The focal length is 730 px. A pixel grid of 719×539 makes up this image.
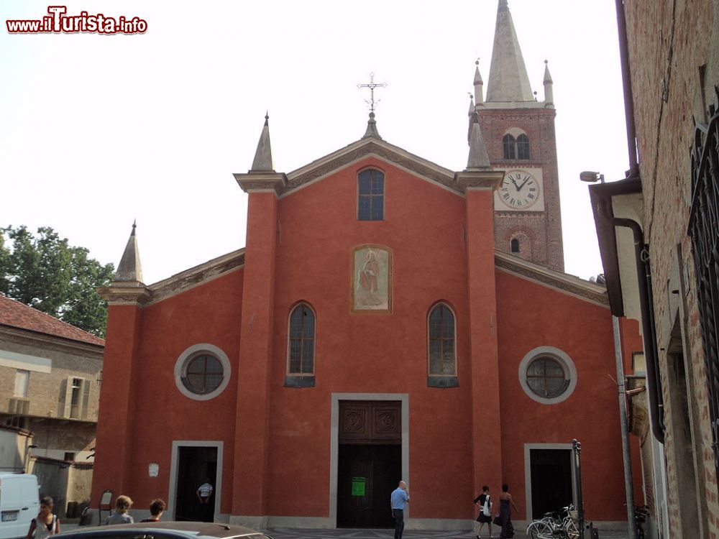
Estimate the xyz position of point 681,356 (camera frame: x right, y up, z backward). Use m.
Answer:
(2.66, -0.72, -6.07)

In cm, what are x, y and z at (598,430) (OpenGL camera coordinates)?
(650, -439, -1998)

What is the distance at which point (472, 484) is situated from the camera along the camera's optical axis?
19.8 meters

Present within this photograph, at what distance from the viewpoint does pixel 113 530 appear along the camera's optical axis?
20.7 feet

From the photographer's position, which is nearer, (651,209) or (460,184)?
(651,209)

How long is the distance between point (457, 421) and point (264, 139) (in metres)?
10.3

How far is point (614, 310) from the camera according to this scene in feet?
41.8

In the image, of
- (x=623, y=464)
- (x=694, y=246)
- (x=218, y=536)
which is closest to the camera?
(x=694, y=246)

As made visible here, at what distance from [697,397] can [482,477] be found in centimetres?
1543

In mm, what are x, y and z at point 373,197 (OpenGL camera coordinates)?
(432, 2226, -22641)

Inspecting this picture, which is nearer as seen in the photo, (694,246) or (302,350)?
(694,246)

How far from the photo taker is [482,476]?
19.3 metres

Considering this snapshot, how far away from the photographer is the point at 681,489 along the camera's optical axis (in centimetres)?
561

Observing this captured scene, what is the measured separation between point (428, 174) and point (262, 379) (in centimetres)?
795

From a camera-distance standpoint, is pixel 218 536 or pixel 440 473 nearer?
pixel 218 536

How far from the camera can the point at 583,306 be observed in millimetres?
21031

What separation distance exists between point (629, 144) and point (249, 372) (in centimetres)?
1370

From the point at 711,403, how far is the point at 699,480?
1394 mm

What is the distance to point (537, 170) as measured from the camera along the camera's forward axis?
43.8 meters

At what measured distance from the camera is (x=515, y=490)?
19797 millimetres

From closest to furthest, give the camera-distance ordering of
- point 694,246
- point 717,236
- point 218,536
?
point 717,236, point 694,246, point 218,536

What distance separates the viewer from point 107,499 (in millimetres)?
19719

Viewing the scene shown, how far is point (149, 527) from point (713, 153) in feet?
18.1
